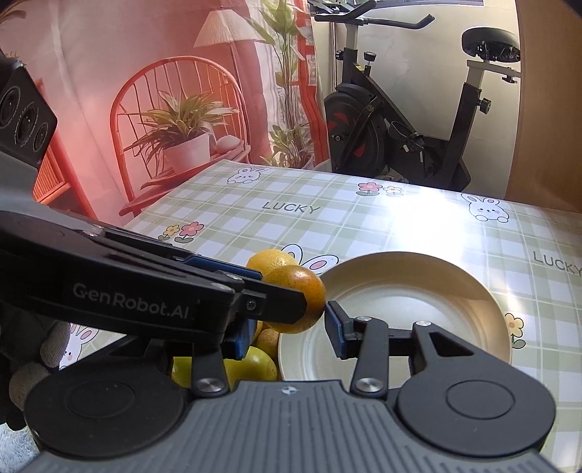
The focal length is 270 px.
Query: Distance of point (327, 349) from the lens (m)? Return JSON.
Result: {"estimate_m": 0.212}
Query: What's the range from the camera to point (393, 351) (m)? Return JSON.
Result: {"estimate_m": 0.088}
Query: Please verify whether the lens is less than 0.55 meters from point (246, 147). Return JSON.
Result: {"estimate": false}
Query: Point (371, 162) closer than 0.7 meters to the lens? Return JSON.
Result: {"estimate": false}
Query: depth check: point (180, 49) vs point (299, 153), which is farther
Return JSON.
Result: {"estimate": "point (299, 153)"}
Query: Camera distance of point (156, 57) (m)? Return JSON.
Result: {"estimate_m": 0.522}
